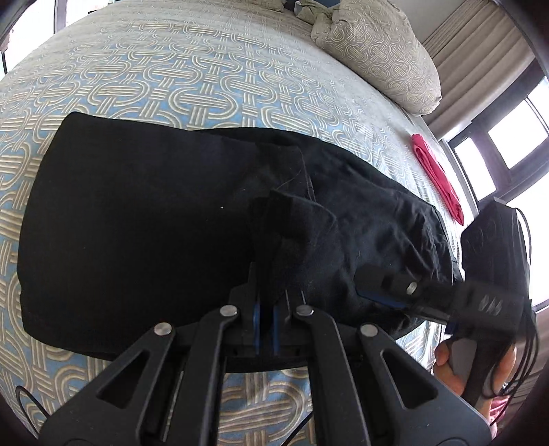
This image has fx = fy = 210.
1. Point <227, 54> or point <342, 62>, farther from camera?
Point <342, 62>
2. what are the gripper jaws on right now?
Black fabric, bunched up between them
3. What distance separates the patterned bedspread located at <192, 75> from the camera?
22.6 cm
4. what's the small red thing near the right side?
Looks like a folded piece of red cloth
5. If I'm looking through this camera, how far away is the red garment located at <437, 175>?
46.0 cm
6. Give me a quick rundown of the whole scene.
A black gripper is over a bed with a blue, cream and yellow patterned cover, pinching a piece of dark clothing or cloth laid out on it. There's a patterned pillow and a small red folded cloth further back, with curtains and a window at the upper right. A second black gripper-like device with a hand on it comes in from the right.
